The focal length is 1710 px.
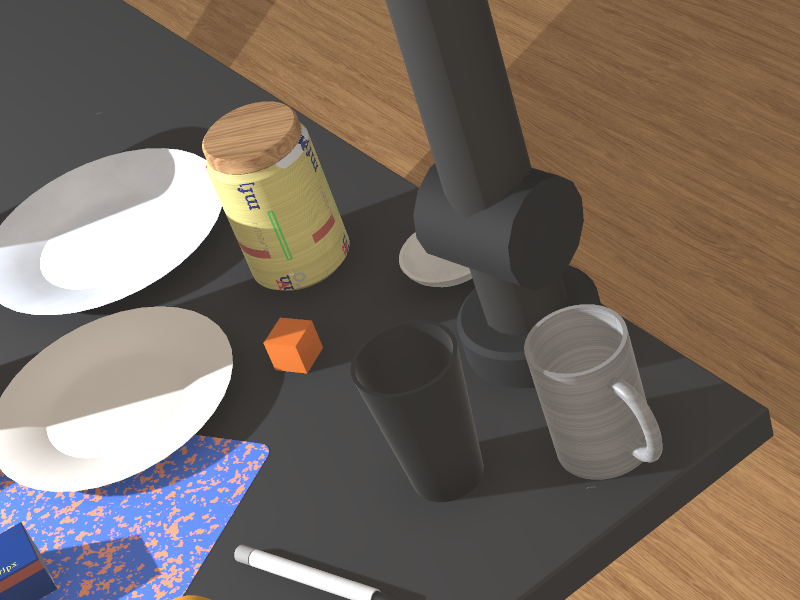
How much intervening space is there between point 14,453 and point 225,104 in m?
0.461

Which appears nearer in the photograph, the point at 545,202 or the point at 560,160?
the point at 545,202

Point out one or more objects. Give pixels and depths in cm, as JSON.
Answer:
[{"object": "plate", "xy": [112, 398], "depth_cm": 132.9}, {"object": "jar", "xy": [275, 195], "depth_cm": 130.8}]

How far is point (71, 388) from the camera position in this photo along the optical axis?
1.353m

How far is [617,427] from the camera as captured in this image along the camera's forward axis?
1.100 metres

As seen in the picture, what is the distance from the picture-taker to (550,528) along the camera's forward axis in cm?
110.8

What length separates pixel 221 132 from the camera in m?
1.326

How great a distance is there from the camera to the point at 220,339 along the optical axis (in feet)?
4.362

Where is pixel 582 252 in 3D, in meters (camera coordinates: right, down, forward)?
(0.284, -0.074, 2.663)

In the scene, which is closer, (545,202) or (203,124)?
(545,202)

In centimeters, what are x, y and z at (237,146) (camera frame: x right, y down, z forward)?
(-12.4, -11.7, 130.4)

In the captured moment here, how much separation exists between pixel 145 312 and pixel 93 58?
475 millimetres

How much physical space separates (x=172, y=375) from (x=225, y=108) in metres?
0.375

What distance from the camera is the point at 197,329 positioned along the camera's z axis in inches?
53.14

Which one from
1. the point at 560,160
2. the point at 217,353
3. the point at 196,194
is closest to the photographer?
the point at 217,353

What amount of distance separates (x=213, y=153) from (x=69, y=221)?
11.06 inches

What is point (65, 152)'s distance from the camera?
1639mm

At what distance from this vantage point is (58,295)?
1.446m
